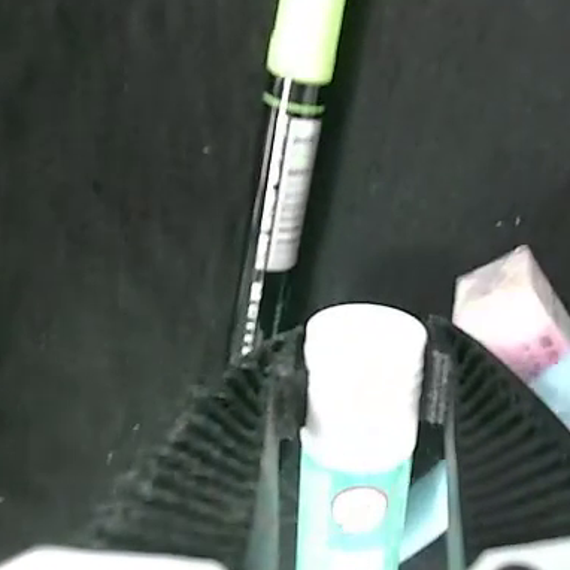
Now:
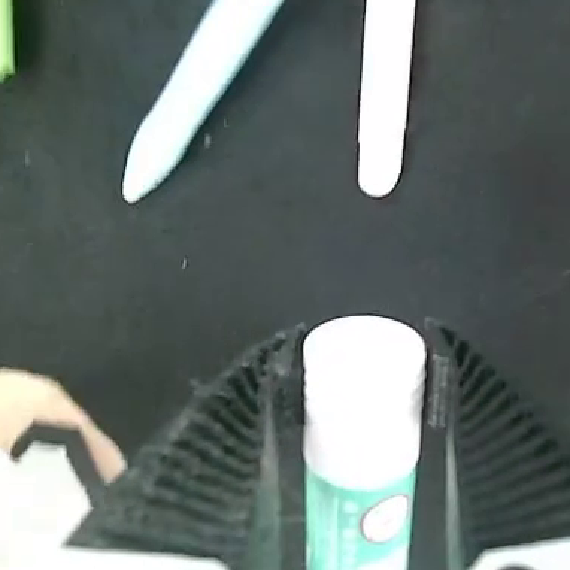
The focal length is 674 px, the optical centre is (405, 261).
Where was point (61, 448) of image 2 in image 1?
out of view
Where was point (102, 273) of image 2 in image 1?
out of view
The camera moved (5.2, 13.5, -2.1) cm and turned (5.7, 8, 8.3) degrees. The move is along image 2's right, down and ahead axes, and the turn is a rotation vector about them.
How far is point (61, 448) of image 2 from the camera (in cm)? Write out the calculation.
Match in image 1: out of view, so can't triangulate
Depth ≈ 21.0 cm
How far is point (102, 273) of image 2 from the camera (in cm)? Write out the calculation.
Match in image 1: out of view, so can't triangulate
Depth ≈ 19.5 cm
